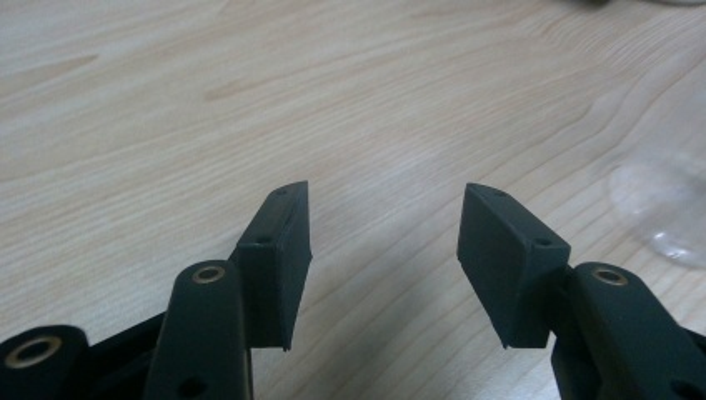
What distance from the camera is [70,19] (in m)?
0.186

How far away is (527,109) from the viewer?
16.4cm

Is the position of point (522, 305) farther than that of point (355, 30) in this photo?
No

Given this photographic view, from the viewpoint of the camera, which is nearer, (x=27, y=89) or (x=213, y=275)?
(x=213, y=275)

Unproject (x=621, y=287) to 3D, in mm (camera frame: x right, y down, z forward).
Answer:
(49, 16, 65)

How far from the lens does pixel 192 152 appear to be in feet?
0.478

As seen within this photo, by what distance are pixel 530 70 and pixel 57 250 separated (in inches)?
8.39

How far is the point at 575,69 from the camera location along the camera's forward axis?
17.9 centimetres

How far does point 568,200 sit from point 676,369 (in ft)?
0.337

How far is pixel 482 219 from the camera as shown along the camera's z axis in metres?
0.092

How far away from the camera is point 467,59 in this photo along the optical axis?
0.180 m

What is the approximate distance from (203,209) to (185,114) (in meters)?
0.049

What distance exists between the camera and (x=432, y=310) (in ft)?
0.386

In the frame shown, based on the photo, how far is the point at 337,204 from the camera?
0.136 meters

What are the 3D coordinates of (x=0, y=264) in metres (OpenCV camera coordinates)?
(-0.118, 0.021, 0.120)

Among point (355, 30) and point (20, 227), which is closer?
point (20, 227)

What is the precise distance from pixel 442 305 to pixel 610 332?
0.066 m
